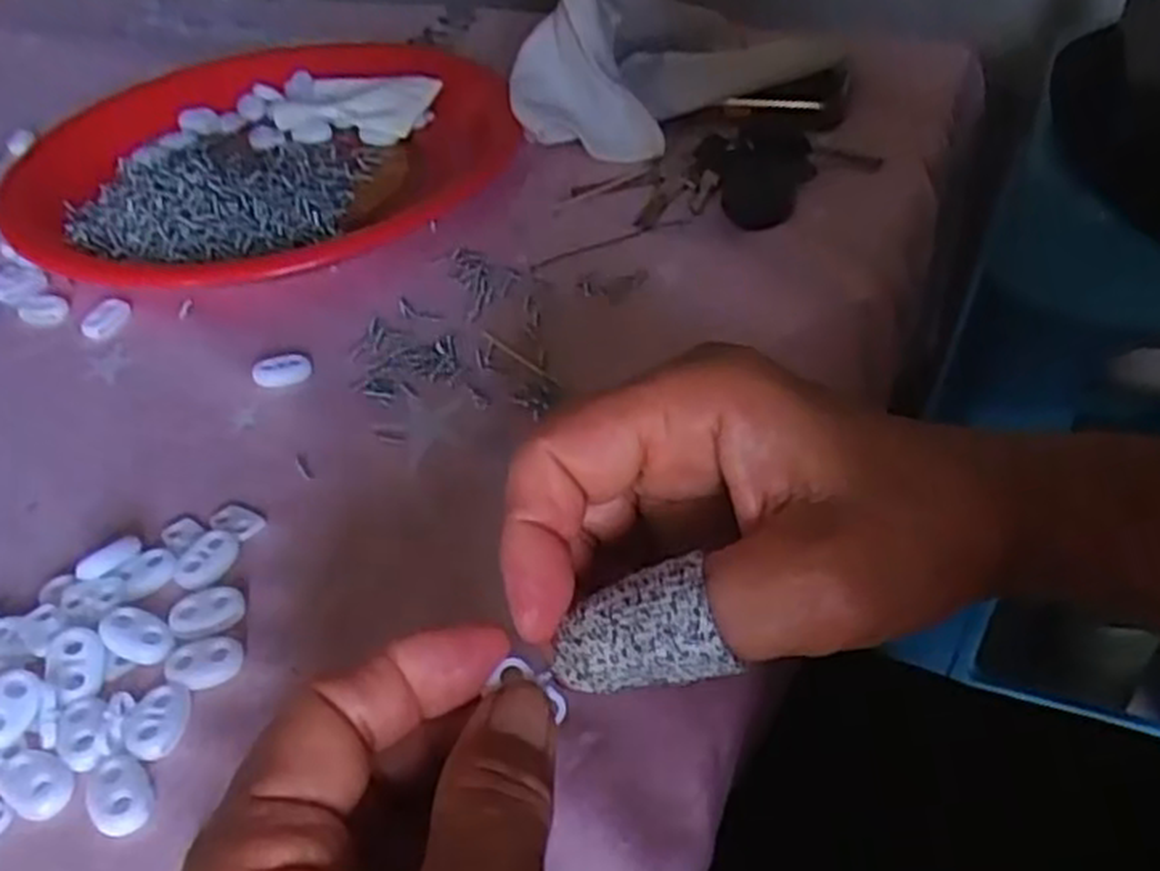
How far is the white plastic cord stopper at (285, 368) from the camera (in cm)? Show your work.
Edge pixels: (251, 377), (312, 364)
Real size ≈ 2.4 cm
Size in pixels = √((312 − 251)² + (377 − 364)²) = 62 px
Focal length ≈ 980 px
Depth = focal length × real size ÷ size in pixels = 980 × 2.4 ÷ 62 = 37.9 cm
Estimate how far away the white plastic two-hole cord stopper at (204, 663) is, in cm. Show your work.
Edge pixels: (164, 674), (243, 654)
Real size ≈ 2.4 cm
Size in pixels = √((243 − 164)² + (674 − 654)²) = 81 px
Depth = focal length × real size ÷ size in pixels = 980 × 2.4 ÷ 81 = 29.0 cm
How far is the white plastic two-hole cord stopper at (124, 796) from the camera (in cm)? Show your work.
Edge pixels: (119, 754), (119, 837)
Real size ≈ 2.2 cm
Size in pixels = 837 − 754 = 83 px
Depth = focal length × real size ÷ size in pixels = 980 × 2.2 ÷ 83 = 26.0 cm
